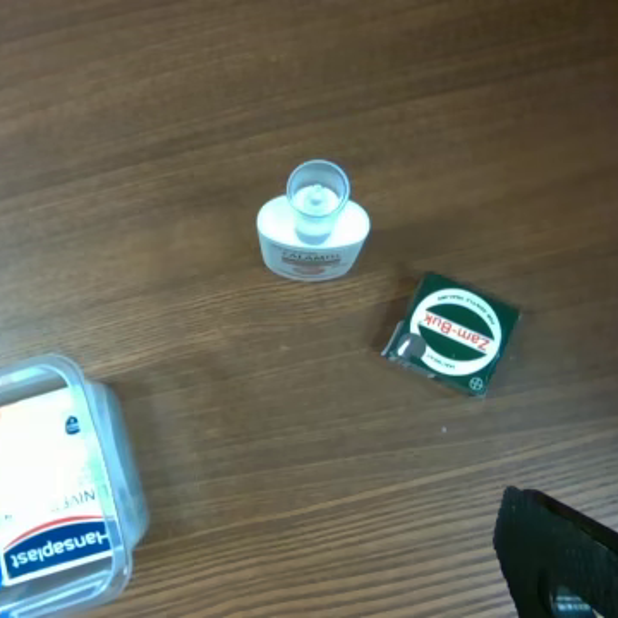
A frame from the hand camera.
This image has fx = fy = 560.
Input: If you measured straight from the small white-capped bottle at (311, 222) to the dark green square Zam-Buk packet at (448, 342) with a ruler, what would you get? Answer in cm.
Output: 13.8 centimetres.
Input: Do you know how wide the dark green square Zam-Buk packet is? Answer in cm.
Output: 6.2 centimetres.
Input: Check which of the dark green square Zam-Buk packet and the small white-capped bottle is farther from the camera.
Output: The dark green square Zam-Buk packet.
